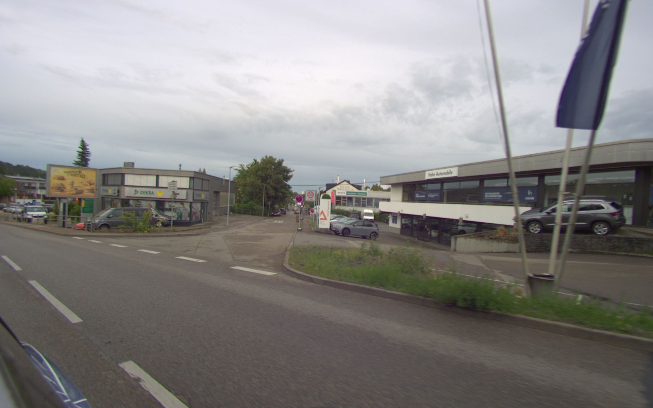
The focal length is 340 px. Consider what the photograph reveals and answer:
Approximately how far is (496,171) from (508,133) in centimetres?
2006

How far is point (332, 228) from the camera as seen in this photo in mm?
29250

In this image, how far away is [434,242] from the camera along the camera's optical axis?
35153 millimetres

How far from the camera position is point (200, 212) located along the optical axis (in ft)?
142

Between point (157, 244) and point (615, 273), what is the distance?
1702 centimetres

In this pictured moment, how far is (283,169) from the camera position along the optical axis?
232ft

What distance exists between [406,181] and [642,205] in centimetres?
2259

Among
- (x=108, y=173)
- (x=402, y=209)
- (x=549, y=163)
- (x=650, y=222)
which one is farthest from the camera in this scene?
(x=108, y=173)

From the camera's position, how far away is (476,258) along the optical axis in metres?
15.1

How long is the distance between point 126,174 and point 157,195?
431 cm

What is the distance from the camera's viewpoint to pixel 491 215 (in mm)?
24765

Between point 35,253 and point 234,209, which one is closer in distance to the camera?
point 35,253

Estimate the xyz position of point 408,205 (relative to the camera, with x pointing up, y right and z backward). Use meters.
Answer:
(-0.32, 9.68, -37.77)

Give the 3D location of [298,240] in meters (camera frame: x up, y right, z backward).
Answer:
(-1.89, -1.18, -17.63)

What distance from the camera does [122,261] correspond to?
30.6 ft

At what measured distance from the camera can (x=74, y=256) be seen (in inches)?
416

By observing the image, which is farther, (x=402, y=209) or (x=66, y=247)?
(x=402, y=209)

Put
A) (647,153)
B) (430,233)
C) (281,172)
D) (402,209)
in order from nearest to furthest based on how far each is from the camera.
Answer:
(647,153)
(402,209)
(430,233)
(281,172)

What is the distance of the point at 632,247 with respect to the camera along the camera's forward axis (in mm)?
14773

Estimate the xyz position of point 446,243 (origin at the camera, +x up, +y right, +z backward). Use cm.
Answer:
(-396, 1239, -3373)

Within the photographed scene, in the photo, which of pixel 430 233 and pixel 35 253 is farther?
pixel 430 233

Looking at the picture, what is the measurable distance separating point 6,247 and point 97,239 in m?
3.67

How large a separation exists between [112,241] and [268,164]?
53864mm
